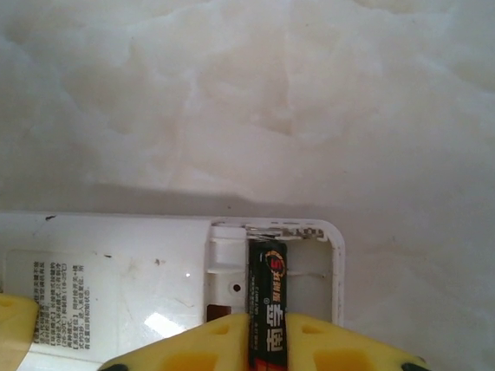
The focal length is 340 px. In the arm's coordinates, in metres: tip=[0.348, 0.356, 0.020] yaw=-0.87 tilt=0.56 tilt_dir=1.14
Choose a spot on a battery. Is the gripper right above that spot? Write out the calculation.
Battery: pixel (269, 291)
Spot straight below the gripper: (265, 328)
Gap right in the picture ≈ 0.002 m
Gap up in the picture ≈ 0.012 m
Picture right, in the arm's axes = (cos(yaw), sin(yaw)) = (cos(-0.87), sin(-0.87)) = (0.645, -0.764)
Picture up, in the arm's axes = (-sin(yaw), cos(yaw)) = (0.764, 0.645)
Move = gap right * picture right + gap up * picture up = 0.002 * (0.645, -0.764) + 0.012 * (0.764, 0.645) = (0.010, 0.006) m
Target = tip + move = (0.348, 0.356) + (0.010, 0.006) = (0.358, 0.362) m
Distance to move = sqrt(0.010^2 + 0.006^2) = 0.012 m
Lined up (within 0.02 m)? 0.012 < 0.02, so yes
